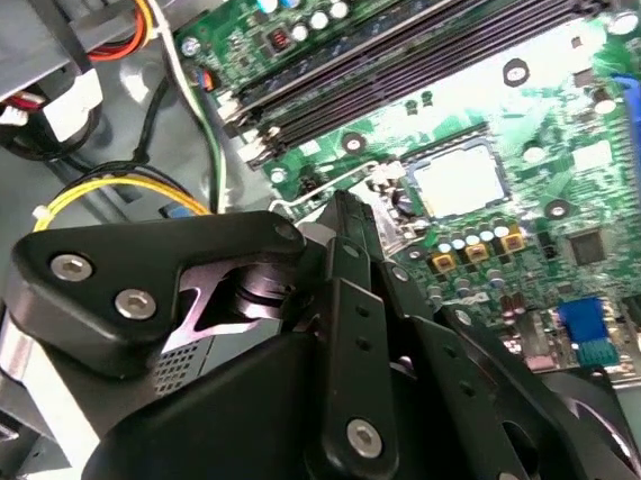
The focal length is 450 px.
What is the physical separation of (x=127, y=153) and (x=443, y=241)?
183 millimetres

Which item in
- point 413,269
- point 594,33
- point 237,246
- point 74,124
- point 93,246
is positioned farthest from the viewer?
point 413,269

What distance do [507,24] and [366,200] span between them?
0.316ft

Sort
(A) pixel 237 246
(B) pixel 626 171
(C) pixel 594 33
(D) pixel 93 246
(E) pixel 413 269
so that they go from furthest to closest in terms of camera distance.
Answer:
1. (E) pixel 413 269
2. (B) pixel 626 171
3. (C) pixel 594 33
4. (A) pixel 237 246
5. (D) pixel 93 246

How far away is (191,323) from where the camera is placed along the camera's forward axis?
98 millimetres

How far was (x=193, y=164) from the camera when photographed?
249mm

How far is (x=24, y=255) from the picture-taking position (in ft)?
0.226

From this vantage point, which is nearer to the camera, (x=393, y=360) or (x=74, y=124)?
(x=393, y=360)

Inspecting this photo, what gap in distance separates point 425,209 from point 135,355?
0.183m

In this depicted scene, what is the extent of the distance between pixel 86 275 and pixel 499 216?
0.204 metres

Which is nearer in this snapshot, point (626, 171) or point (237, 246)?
point (237, 246)

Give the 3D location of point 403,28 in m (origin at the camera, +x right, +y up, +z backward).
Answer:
(0.032, 0.083, -0.175)

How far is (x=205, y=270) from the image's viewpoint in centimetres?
9.3

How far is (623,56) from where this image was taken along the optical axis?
0.174 m

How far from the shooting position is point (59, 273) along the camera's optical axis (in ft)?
0.227

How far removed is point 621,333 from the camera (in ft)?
0.813

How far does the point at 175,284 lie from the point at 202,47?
15.2cm

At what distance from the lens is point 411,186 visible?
22.2 cm

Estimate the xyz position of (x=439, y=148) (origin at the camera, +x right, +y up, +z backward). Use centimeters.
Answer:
(5.5, 4.2, -20.7)

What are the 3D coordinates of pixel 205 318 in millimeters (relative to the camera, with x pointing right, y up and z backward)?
(-27, -19, -104)

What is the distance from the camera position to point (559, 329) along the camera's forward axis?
0.863 feet

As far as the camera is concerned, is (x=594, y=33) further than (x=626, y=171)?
No

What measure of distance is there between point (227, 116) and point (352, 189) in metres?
0.070
